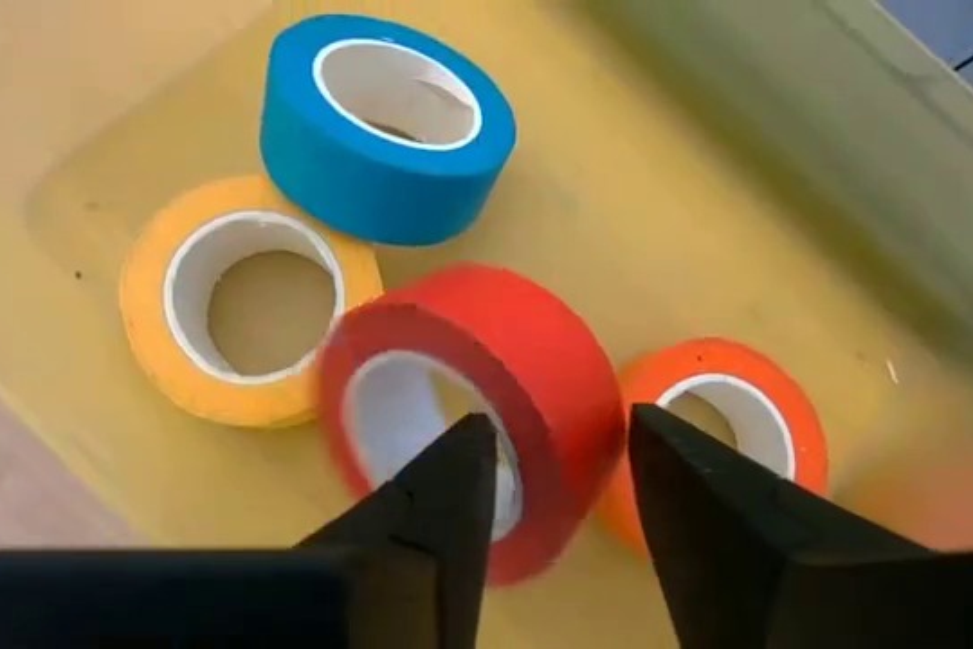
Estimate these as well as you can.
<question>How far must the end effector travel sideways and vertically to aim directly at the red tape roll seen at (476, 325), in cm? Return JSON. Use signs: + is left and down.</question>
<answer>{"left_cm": 1.5, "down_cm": -2.3}</answer>
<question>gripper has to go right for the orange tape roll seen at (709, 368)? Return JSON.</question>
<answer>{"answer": true}</answer>
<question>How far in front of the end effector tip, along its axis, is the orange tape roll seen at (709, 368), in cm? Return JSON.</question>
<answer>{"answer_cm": 4.1}</answer>
